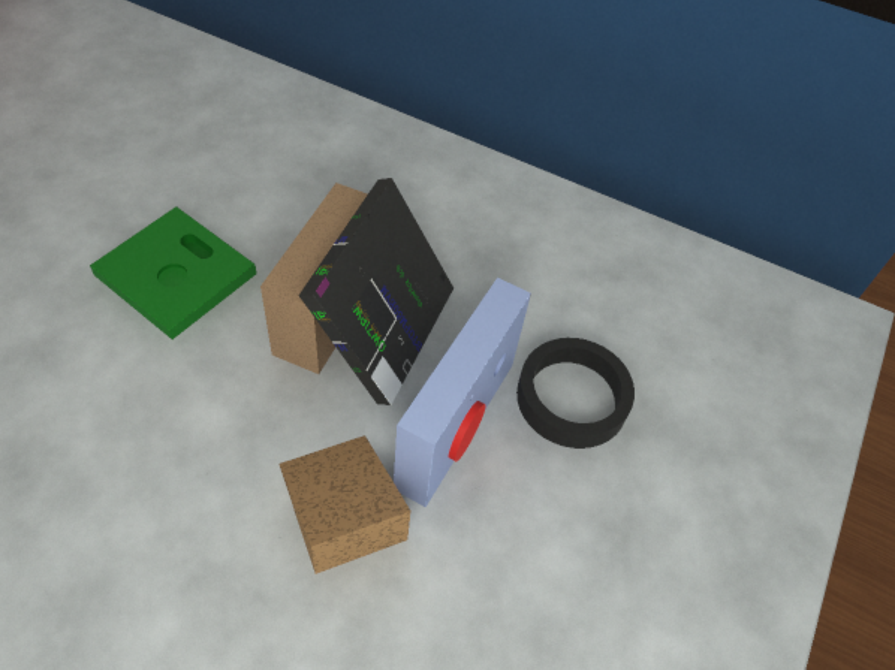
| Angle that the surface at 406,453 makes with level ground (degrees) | 90° |
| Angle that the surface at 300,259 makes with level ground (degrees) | 0° |
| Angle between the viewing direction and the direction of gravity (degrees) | 36° |
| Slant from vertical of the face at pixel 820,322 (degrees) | 90° |
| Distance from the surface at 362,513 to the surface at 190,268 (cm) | 30.9 cm |
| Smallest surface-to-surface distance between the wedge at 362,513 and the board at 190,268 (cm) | 16.1 cm |
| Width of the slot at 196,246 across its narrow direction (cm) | 1.6 cm |
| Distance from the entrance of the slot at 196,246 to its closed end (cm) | 1.2 cm |
